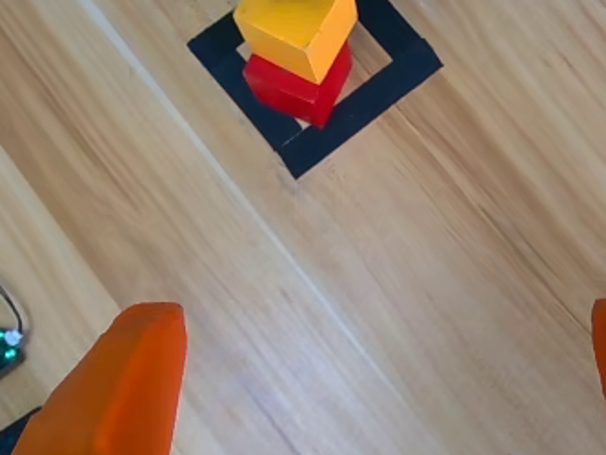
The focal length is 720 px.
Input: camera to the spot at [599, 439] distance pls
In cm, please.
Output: 34.6 cm
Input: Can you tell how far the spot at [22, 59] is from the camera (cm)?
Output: 43.2 cm
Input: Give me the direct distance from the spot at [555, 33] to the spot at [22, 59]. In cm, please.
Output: 30.1 cm
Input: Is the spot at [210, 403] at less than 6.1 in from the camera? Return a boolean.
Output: false
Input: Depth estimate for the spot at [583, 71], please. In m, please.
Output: 0.380 m
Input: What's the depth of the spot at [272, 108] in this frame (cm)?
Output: 40.3 cm
